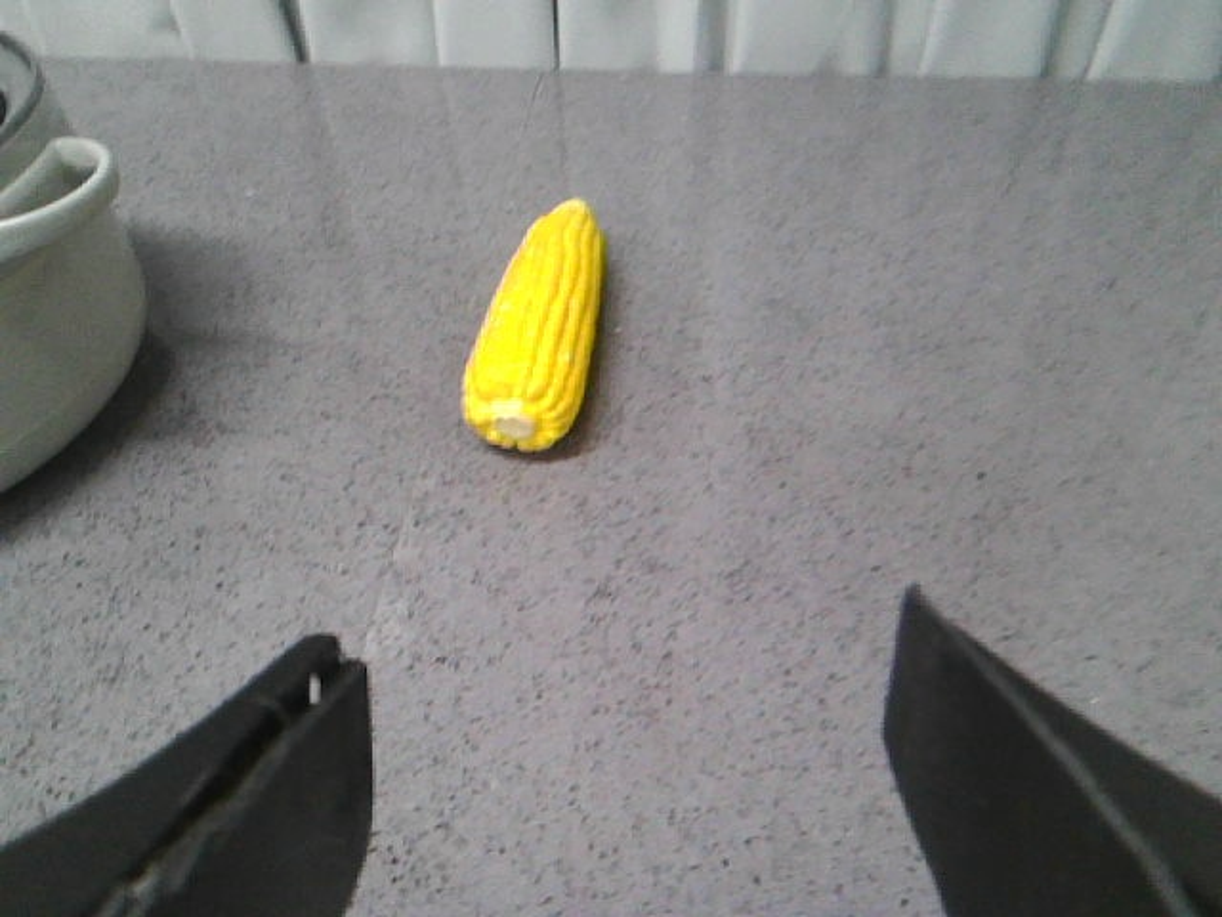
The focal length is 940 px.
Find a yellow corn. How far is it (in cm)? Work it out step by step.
Position in the image: (527, 363)
Edge pixels: (488, 312), (595, 334)
Apparent size = √((595 − 488)² + (334 − 312)²) = 109 px
Actual size ≈ 4.8 cm
Depth = focal length × actual size ÷ apparent size = 940 × 4.8 ÷ 109 = 41.4 cm
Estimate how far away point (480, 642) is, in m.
0.34
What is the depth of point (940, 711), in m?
0.10
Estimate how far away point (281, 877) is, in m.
0.09
